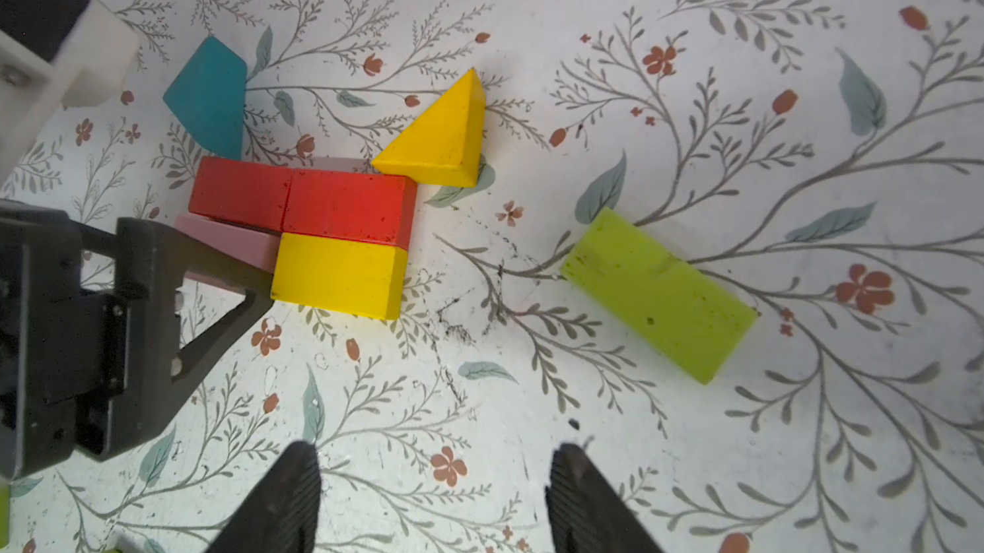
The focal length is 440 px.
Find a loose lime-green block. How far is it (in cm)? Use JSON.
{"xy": [660, 295], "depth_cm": 15.9}
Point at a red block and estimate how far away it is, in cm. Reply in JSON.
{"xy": [319, 227], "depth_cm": 20.8}
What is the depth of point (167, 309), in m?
0.147
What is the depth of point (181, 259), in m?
0.152
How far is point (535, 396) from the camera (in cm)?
17.9
